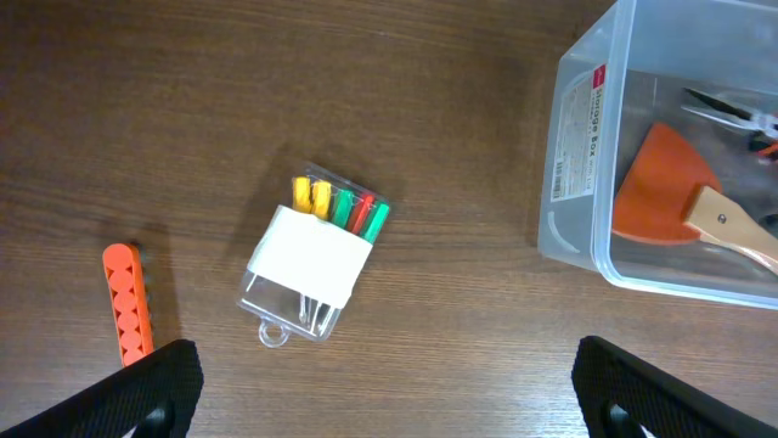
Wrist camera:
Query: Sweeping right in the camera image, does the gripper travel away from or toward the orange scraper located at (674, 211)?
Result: toward
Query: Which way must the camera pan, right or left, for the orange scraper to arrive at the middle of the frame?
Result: right
